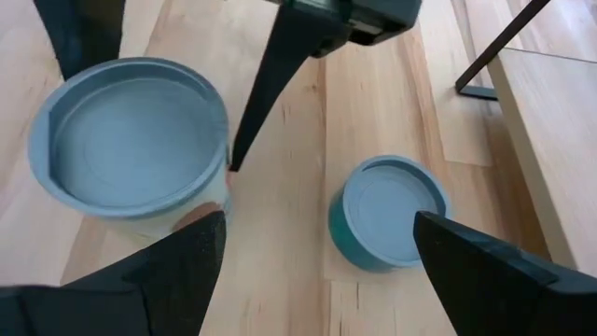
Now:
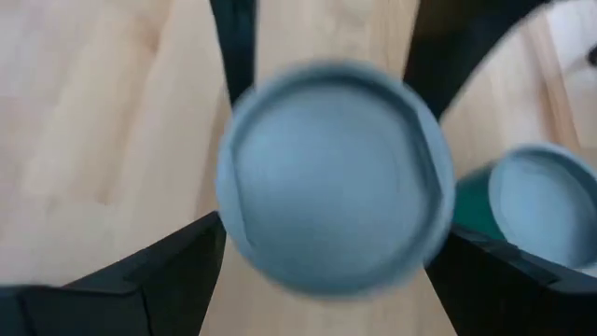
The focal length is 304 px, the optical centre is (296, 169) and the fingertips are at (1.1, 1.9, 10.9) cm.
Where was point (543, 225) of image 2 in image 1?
[389, 225]
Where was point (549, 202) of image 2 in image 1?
[397, 204]
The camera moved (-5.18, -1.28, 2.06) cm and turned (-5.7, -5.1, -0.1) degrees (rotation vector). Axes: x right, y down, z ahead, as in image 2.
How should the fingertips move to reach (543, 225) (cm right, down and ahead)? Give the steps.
Same point in image 1: (389, 225)
Lens distortion: small
Without the rotation = (389, 225) rotated by (5.7, 5.1, 0.1) degrees = (418, 196)
Parallax in x = 418 - 543 = -125 px
Pixels from centre = 418 - 296 = 122 px
Depth = (focal length × move right - pixels from centre × move ahead) / parallax = (304 × (-5.18) - 122 × 2.06) / (-125) = (-1574.72 - 251.32) / (-125) = -1826.04 / (-125) = 14.6 cm
Right of the camera ≈ 12.1 cm
Down from the camera ≈ 2.7 cm
Offset = (right, down, depth) - fingertips = (12.1, 2.7, 14.6) - (1.1, 1.9, 10.9) = (11.0, 0.8, 3.7) cm
Would the fingertips close on that exact spot? no
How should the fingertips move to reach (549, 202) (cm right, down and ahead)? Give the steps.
Same point in image 1: (397, 204)
Lens distortion: small
Without the rotation = (397, 204) rotated by (5.7, 5.1, 0.1) degrees = (427, 174)
Parallax in x = 427 - 549 = -122 px
Pixels from centre = 427 - 296 = 131 px
Depth = (focal length × move right - pixels from centre × move ahead) / parallax = (304 × (-5.18) - 131 × 2.06) / (-122) = (-1574.72 - 269.86) / (-122) = -1844.58 / (-122) = 15.1 cm
Right of the camera ≈ 12.8 cm
Down from the camera ≈ 1.6 cm
Offset = (right, down, depth) - fingertips = (12.8, 1.6, 15.1) - (1.1, 1.9, 10.9) = (11.7, -0.3, 4.2) cm
Would the fingertips close on that exact spot? no
